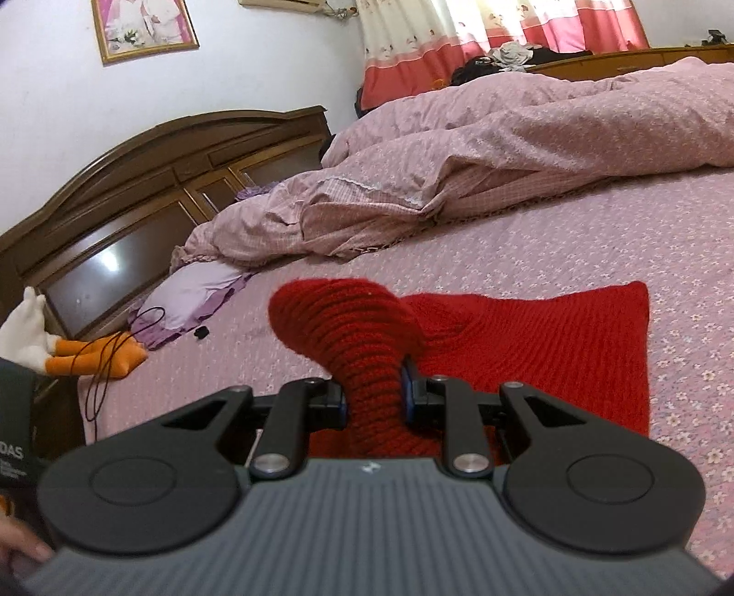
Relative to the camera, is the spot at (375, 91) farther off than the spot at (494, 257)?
Yes
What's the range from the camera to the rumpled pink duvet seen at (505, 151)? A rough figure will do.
50 centimeters
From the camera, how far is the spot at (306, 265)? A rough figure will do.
75 centimeters
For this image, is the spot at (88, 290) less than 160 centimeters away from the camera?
Yes
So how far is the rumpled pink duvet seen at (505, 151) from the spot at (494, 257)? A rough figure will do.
20 centimeters
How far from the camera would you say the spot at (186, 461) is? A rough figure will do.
5 centimeters
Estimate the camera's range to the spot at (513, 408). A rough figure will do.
8 centimeters
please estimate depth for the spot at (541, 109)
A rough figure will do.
48 centimeters
